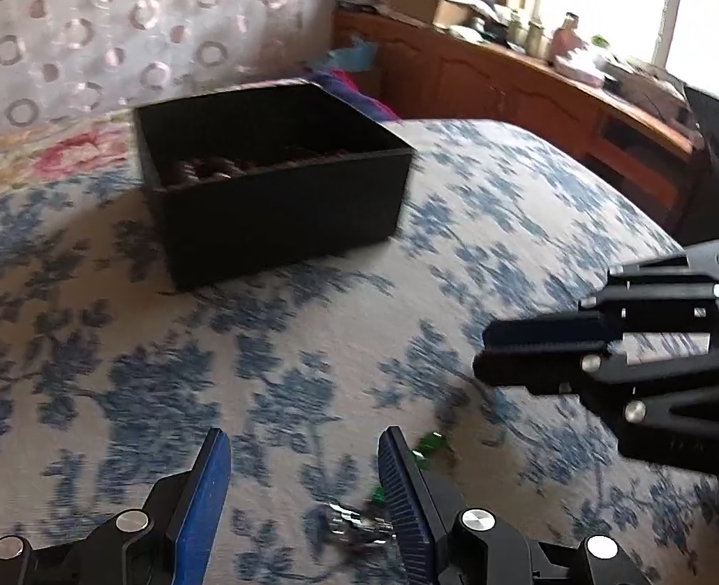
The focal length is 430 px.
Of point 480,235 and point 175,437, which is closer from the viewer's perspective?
point 175,437

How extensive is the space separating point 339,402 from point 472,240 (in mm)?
145

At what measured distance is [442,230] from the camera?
0.26 m

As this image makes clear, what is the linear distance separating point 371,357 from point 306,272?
0.06m

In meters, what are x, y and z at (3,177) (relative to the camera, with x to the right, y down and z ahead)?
(-0.896, -0.327, 0.795)

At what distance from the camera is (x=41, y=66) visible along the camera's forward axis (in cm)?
129.6

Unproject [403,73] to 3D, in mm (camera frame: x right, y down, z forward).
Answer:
(219, -971, 1726)

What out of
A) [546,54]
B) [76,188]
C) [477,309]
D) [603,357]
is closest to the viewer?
[603,357]

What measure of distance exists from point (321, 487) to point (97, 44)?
2063 millimetres

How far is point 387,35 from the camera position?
171.6cm

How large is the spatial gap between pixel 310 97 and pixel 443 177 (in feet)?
0.38

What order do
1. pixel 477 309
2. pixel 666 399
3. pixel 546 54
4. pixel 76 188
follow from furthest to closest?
pixel 546 54
pixel 76 188
pixel 477 309
pixel 666 399

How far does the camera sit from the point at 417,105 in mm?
1729

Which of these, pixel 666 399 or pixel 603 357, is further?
pixel 603 357

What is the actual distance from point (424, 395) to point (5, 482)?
17.1 centimetres

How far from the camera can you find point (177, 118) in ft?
0.80

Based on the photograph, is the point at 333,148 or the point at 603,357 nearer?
the point at 603,357

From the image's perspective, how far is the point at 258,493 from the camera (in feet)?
0.42

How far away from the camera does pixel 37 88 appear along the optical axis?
52.89 inches

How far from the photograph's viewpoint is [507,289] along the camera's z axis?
230 mm

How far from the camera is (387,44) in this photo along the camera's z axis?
1.74m

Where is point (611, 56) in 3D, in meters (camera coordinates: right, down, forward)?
(1.024, -0.943, 1.300)

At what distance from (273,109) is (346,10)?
6.759ft
